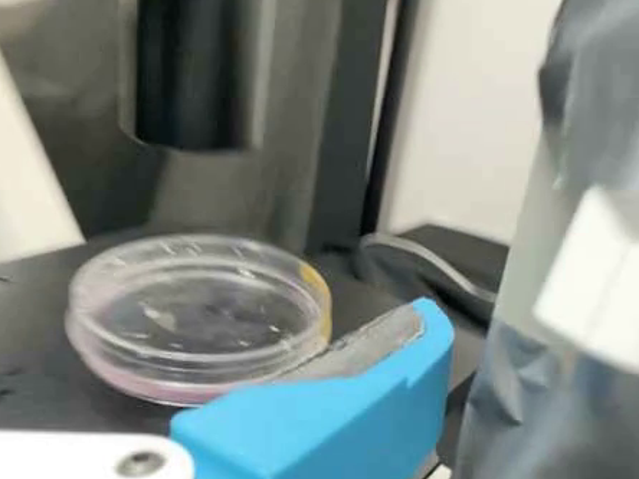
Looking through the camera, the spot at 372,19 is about 91cm away.
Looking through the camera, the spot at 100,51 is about 62cm away.
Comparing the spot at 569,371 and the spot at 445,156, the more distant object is the spot at 445,156.
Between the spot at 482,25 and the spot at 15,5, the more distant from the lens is the spot at 482,25.
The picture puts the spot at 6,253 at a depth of 29cm.
